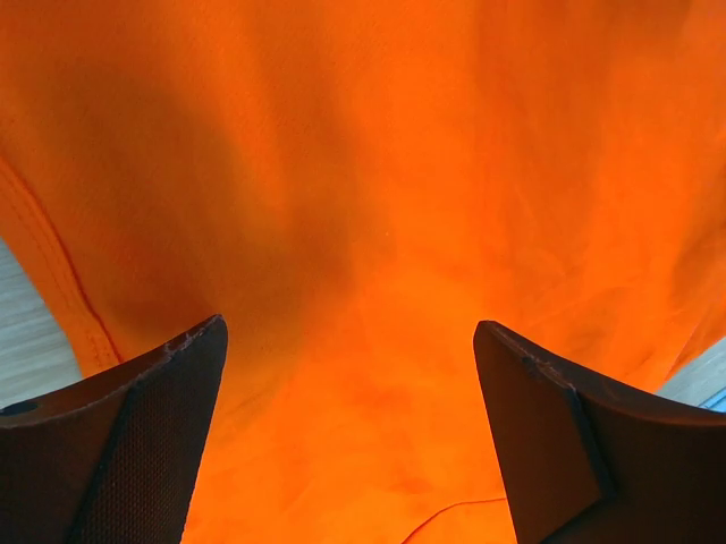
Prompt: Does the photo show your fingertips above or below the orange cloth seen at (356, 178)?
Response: In the photo, the fingertips are below the orange cloth seen at (356, 178).

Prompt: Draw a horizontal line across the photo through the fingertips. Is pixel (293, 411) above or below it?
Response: Pixel (293, 411) appears below the fingertips in the photo.

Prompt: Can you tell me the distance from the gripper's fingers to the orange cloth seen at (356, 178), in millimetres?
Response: 58 millimetres, roughly.

